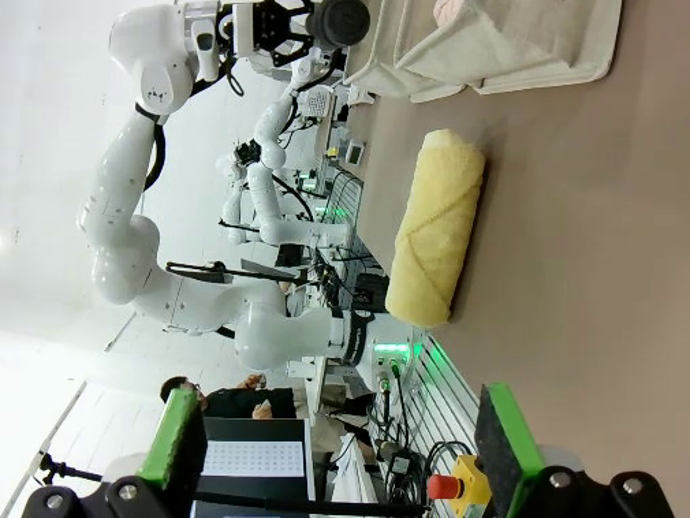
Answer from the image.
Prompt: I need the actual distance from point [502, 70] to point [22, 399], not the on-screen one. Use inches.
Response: About 157.2 inches, straight-line.

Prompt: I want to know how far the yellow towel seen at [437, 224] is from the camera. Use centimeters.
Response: That's 54.5 centimeters.

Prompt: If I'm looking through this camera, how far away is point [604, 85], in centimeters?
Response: About 34.2 centimeters from the camera.

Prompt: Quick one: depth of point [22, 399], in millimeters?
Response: Looks like 3134 millimeters.

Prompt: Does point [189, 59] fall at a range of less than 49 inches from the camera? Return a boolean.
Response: true

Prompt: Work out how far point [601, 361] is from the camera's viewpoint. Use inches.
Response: That's 12.2 inches.

